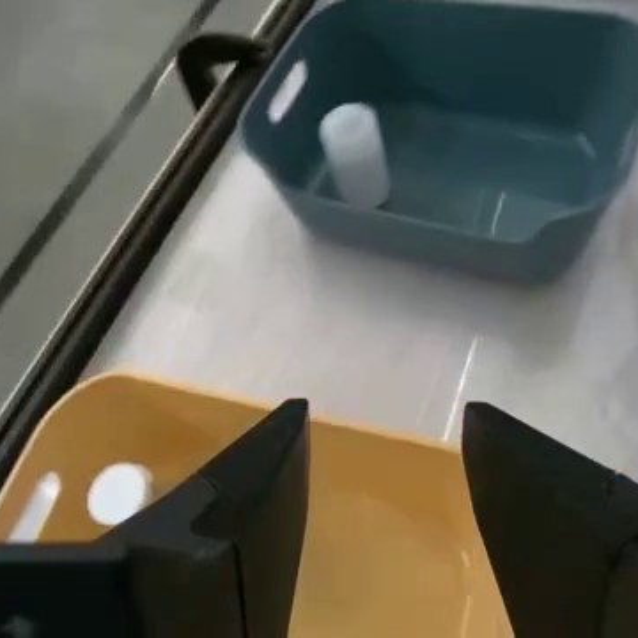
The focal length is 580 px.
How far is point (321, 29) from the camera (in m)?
0.363
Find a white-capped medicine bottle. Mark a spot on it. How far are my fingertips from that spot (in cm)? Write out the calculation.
Where the fingertips would meet: at (390, 425), depth ≈ 11.0 cm
White-capped medicine bottle: at (119, 491), depth ≈ 24.5 cm
Forward = object depth - fingertip depth = 24.5 - 11.0 = 13.5 cm
Right of the fingertips ≈ -10.3 cm
Down from the fingertips ≈ 5.3 cm
Distance = √(forward² + right² + down²) = √(13.5² + (-10.3)² + 5.3²) = 17.8 cm
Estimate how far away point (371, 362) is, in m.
0.324
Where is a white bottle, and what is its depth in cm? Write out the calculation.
Position in the image: (353, 153)
Edge pixels: (327, 162), (383, 151)
Apparent size = √((383 - 327)² + (162 - 151)²) = 57 px
True size ≈ 3.4 cm
Depth = focal length · true size / apparent size = 580 · 3.4 / 57 = 34.6 cm
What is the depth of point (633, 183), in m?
0.348
